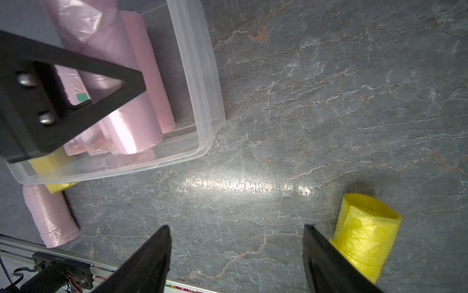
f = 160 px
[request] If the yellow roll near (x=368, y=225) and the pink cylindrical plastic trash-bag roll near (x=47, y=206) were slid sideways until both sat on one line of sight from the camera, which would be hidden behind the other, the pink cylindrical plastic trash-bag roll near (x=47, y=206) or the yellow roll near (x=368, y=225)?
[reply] The pink cylindrical plastic trash-bag roll
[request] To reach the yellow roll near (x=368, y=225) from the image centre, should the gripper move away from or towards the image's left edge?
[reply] Away from
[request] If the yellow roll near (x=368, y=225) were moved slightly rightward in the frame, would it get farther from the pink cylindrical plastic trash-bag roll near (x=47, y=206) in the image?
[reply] Yes
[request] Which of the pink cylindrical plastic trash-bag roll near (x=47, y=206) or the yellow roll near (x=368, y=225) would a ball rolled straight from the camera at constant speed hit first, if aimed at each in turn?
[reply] The yellow roll
